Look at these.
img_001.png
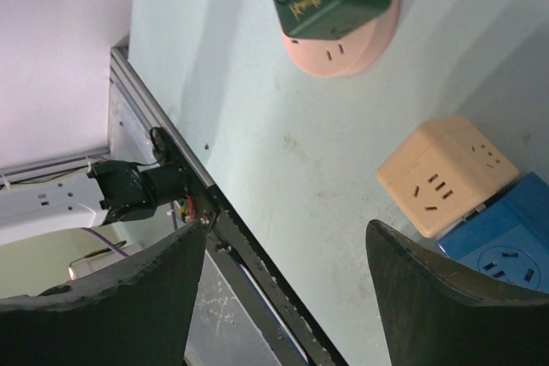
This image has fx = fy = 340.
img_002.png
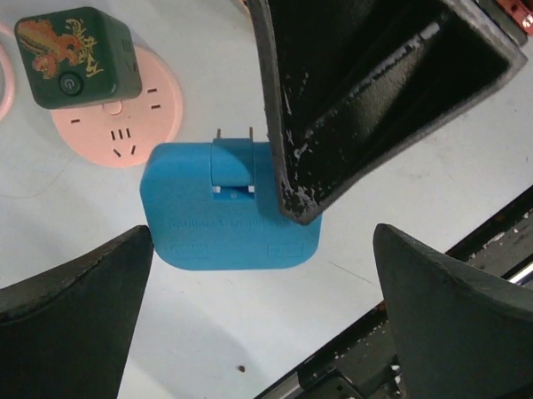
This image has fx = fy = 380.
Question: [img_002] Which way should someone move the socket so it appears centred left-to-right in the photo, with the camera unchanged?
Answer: Right

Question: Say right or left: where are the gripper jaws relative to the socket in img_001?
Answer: Left

